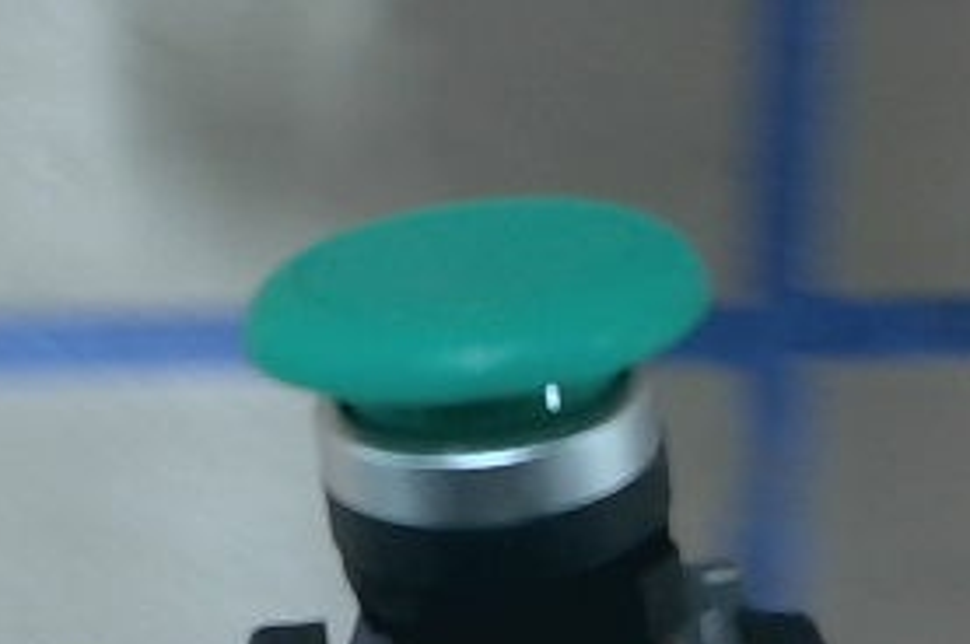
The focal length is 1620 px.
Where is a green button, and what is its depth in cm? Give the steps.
Pixel: (488, 320)
Edge pixels: (252, 353), (706, 288)
Size in pixels = √((706 − 252)² + (353 − 288)²) = 459 px
Physical size ≈ 3.9 cm
Distance from the camera = focal length × physical size ÷ size in pixels = 1620 × 3.9 ÷ 459 = 13.8 cm
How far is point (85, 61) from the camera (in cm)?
22.2
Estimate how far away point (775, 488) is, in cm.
22.9
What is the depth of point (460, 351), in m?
0.132
